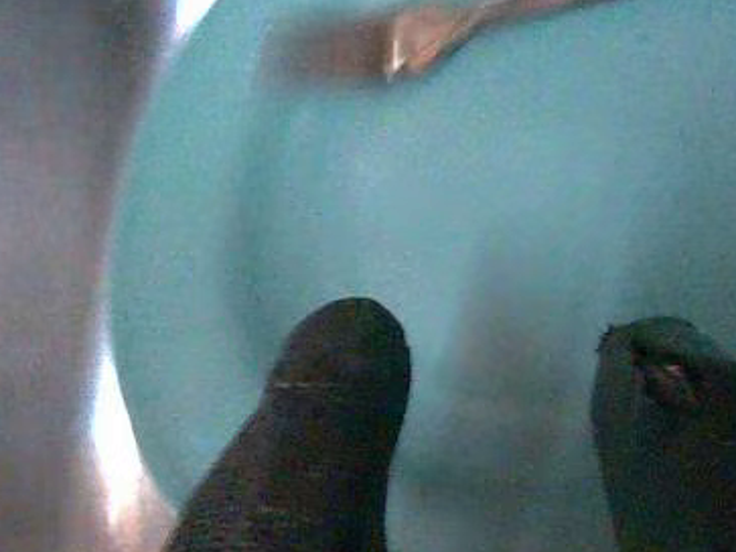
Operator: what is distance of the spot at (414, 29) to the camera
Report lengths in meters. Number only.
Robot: 0.216
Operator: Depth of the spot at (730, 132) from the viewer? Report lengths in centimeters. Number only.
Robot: 14.4
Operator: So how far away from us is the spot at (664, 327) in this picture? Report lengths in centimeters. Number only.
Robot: 8.9
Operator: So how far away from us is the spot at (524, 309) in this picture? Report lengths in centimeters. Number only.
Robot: 15.8
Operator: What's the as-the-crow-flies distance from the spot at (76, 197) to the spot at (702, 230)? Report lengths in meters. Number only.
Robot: 0.233
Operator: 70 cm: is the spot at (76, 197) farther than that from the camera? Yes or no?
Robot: No.
